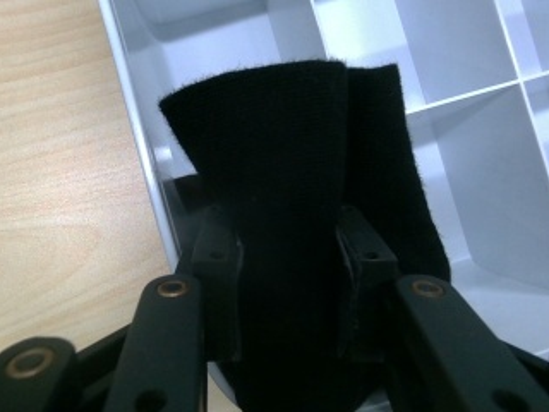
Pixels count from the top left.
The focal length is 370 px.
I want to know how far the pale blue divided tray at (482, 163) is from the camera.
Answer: Relative to the camera, the pale blue divided tray at (482, 163) sits at a depth of 159 mm.
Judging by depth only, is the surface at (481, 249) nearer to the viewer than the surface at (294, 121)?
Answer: no
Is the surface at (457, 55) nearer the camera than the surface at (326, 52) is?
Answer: no
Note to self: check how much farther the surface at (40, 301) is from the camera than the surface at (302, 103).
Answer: With the surface at (302, 103) set to zero depth, the surface at (40, 301) sits at 88 mm.
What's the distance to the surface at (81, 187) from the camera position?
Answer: In camera coordinates, the surface at (81, 187) has a depth of 164 mm.
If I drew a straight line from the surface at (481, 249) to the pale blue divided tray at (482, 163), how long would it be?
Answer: A string stretched from the surface at (481, 249) to the pale blue divided tray at (482, 163) would measure 42 mm.
